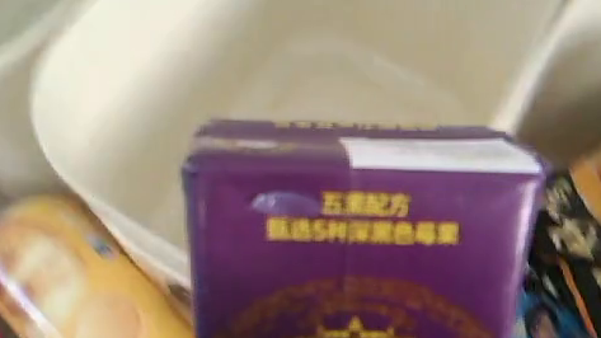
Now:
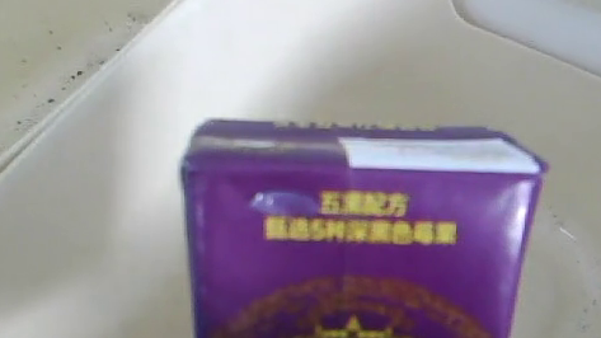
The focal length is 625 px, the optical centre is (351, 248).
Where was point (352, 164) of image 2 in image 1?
moved
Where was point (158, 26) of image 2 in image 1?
out of view
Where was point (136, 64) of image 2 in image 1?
out of view
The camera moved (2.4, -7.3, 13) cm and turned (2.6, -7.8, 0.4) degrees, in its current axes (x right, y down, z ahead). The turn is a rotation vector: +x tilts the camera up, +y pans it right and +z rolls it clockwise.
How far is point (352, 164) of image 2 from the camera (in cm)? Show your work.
Match in image 1: it moved, so can't triangulate
Depth ≈ 7.5 cm
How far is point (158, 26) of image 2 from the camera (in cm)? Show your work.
Match in image 1: out of view, so can't triangulate
Depth ≈ 18.5 cm
